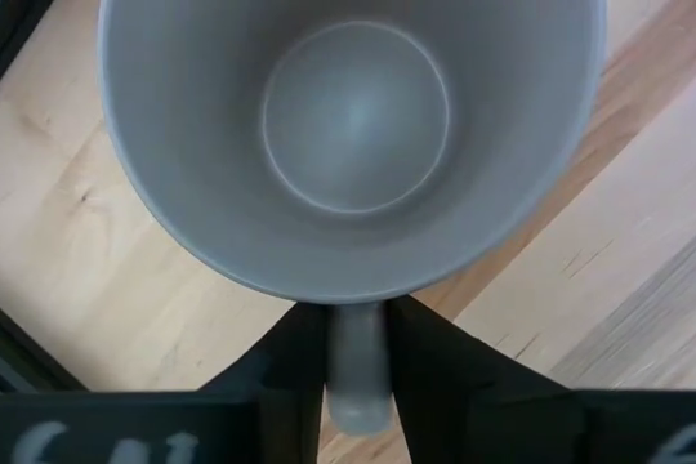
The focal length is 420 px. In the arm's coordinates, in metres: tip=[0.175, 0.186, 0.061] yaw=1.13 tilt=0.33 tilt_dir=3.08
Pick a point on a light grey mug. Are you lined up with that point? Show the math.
Light grey mug: at (344, 133)
Where the gripper would land: (352, 308)
Offset right in the image ≈ -0.003 m
Offset up in the image ≈ 0.048 m
Image right, in the arm's axes = (cos(yaw), sin(yaw)) = (cos(1.13), sin(1.13)) = (0.427, 0.904)
Image up, in the arm's axes = (-sin(yaw), cos(yaw)) = (-0.904, 0.427)
Move = offset right × image right + offset up × image up = -0.003 × (0.427, 0.904) + 0.048 × (-0.904, 0.427) = (-0.045, 0.018) m
Goal = tip + move = (0.175, 0.186) + (-0.045, 0.018) = (0.130, 0.204) m
Distance to move = √((-0.045)² + 0.018²) = 0.048 m
Lined up (within 0.02 m)? 0.048 ≥ 0.02, so no
